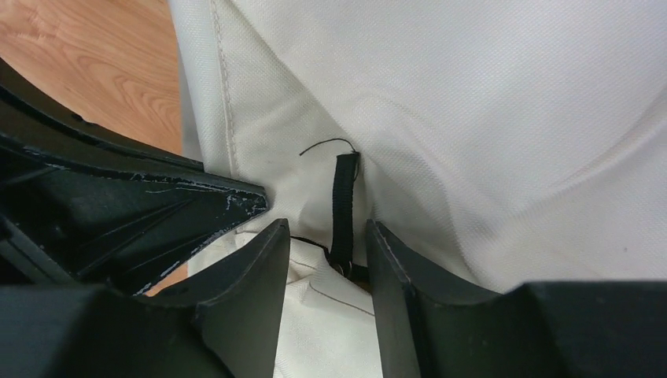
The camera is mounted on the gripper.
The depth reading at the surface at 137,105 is 11.2 inches.
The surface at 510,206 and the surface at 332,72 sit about 3.2 inches from each other.
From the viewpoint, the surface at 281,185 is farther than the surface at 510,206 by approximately 1.4 inches.
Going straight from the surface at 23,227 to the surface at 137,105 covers 8.3 inches.
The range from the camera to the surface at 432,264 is 3.6 inches.
